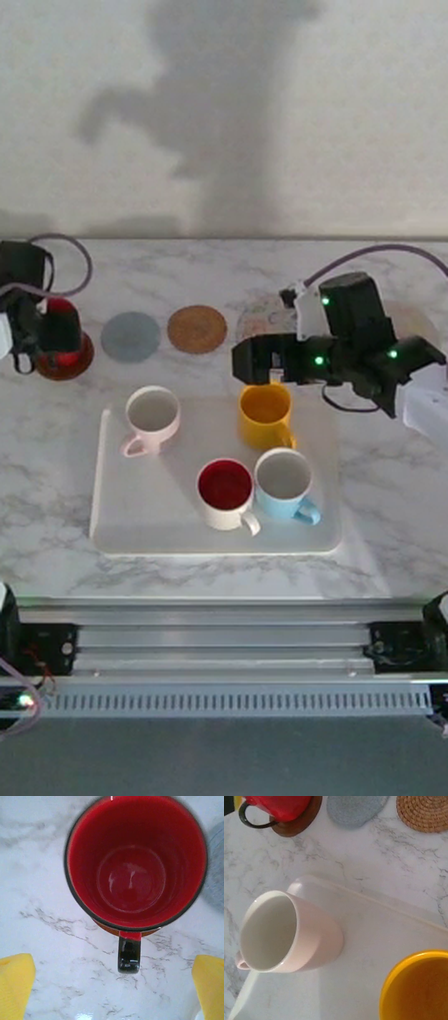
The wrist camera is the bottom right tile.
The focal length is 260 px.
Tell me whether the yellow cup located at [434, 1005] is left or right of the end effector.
To reach the yellow cup located at [434, 1005], the hand has to go right.
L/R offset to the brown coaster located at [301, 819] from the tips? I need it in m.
The TCP must translate sideways to align with the brown coaster located at [301, 819], by 0.078m left.
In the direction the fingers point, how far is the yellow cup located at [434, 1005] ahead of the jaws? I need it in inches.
Along where the gripper points, the separation between its tips and the yellow cup located at [434, 1005] is 4.4in.
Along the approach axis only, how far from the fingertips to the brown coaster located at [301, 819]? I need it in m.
Moving straight along its axis, the tool tip reaches the level of the brown coaster located at [301, 819] after 0.363m.
